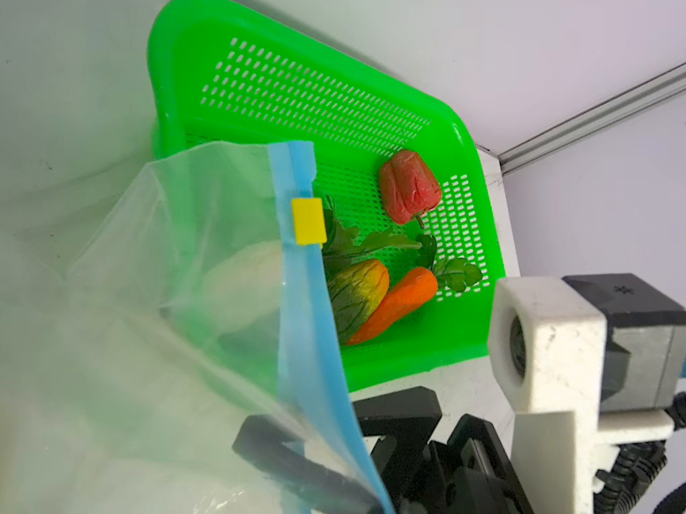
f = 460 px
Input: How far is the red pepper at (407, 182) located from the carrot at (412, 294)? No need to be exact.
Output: 12cm.
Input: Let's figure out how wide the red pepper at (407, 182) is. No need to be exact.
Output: 6cm.
